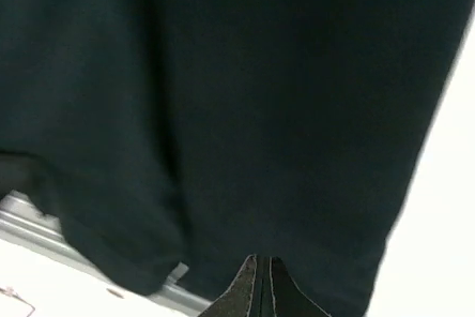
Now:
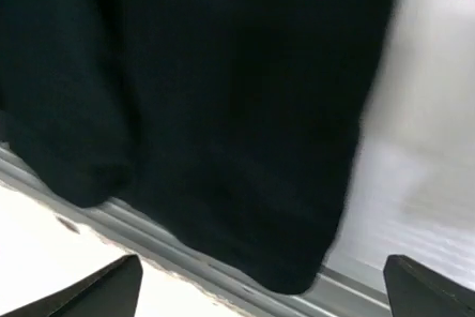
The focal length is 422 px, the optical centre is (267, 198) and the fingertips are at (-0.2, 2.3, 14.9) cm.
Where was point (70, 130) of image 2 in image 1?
[129, 234]
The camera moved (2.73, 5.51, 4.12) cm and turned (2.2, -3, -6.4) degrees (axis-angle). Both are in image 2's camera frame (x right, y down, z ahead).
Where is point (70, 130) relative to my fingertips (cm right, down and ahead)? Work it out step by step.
In image 1: (129, 234)
Lens distortion: small
With the camera's turn undone = (129, 234) rotated by (-2.2, 3, 6.4) degrees = (149, 235)
Shift in y = 235 - 130 = 105 px
Pixels from centre = 235 - 198 = 37 px
Depth = (focal length * move down - pixels from centre * move ahead) / shift = (422 * 5.51 - 37 * 4.12) / 105 = (2325.22 - 152.44) / 105 = 2172.78 / 105 = 20.7 cm
Right of the camera = (x - centre x) * depth / focal length = (70 - 267) * 20.7 / 422 = -9.7 cm
Down from the camera = (y - centre y) * depth / focal length = (130 - 198) * 20.7 / 422 = -3.3 cm
Offset = (right, down, depth) - fingertips = (-9.7, -3.3, 20.7) - (-0.2, 2.3, 14.9) = (-9.5, -5.6, 5.8) cm
Between the fingers? no
